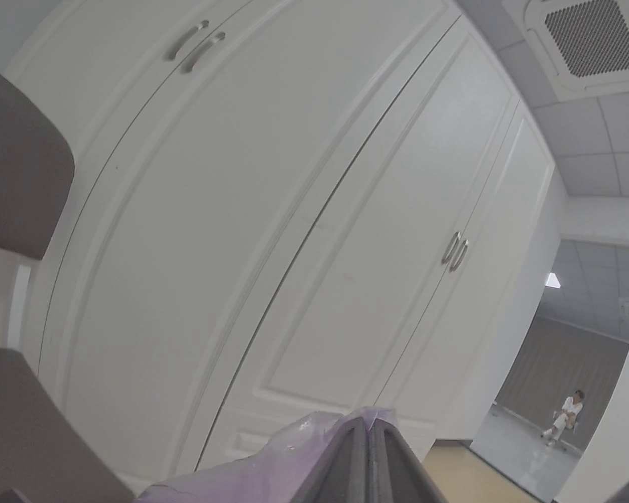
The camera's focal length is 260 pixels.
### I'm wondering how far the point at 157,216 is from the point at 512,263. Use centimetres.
108.1cm

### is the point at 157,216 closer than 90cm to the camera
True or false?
True

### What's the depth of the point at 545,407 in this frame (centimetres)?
310.1cm

